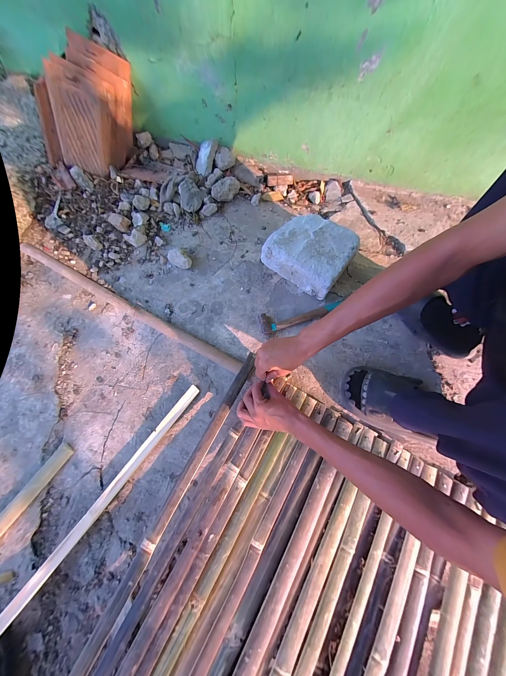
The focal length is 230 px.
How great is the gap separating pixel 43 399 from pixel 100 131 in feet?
2.870

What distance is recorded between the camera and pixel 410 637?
403 mm

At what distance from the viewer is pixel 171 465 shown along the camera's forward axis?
1.779ft

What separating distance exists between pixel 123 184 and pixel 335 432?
1.074 m

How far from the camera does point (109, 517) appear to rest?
0.513 metres

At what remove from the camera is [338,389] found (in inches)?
22.93

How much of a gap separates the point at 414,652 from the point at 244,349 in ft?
2.138

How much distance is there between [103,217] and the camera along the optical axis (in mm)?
794

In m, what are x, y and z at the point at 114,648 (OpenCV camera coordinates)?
(-0.244, 0.546, 0.397)

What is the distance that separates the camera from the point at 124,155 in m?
0.861

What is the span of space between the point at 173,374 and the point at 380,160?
0.919 meters

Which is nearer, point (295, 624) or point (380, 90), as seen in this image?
point (295, 624)

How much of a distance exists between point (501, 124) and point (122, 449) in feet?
4.112

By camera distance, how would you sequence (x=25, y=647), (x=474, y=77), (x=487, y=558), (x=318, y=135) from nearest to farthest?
(x=487, y=558), (x=25, y=647), (x=474, y=77), (x=318, y=135)

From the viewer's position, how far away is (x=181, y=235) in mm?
794

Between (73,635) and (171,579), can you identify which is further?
(73,635)

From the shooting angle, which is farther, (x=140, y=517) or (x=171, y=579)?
(x=140, y=517)

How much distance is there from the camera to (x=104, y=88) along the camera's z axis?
0.704 meters

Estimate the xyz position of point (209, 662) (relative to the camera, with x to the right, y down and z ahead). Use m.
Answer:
(-0.076, 0.566, 0.394)

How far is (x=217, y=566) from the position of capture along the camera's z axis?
0.438 metres

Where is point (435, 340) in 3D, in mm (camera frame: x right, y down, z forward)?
(488, 7, 602)

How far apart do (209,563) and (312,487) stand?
24.7cm

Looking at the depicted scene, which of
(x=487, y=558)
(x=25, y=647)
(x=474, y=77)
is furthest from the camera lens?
(x=474, y=77)
